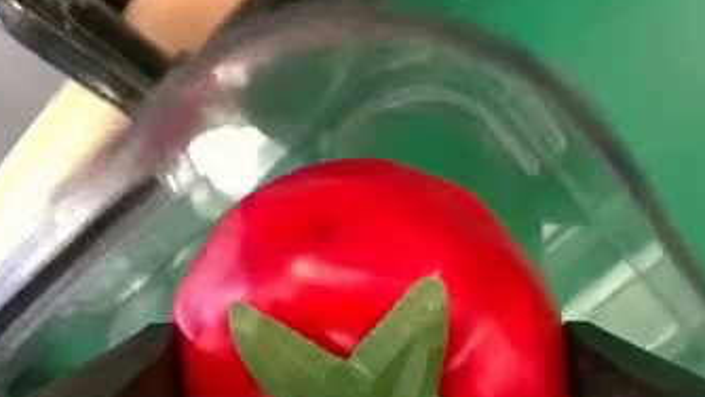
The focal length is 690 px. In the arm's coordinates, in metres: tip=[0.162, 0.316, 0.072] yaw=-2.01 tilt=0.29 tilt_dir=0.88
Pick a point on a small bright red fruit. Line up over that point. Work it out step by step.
Small bright red fruit: pixel (370, 381)
Spot straight below the gripper: (376, 360)
Gap right in the image ≈ 0.002 m
Gap up in the image ≈ 0.007 m (measured parallel to the ground, though from here the point appears below the landing spot)
Image right, in the arm's axes = (cos(yaw), sin(yaw)) = (cos(-2.01), sin(-2.01)) = (-0.425, -0.905)
Image up, in the arm's axes = (-sin(yaw), cos(yaw)) = (0.905, -0.425)
Move = gap right * image right + gap up * image up = 0.002 * (-0.425, -0.905) + 0.007 * (0.905, -0.425) = (0.005, -0.005) m
Target = tip + move = (0.162, 0.316) + (0.005, -0.005) = (0.167, 0.311) m
Length of the move = sqrt(0.005^2 + (-0.005)^2) = 0.007 m
Lined up to begin with (within 0.02 m)? 0.007 < 0.02, so yes
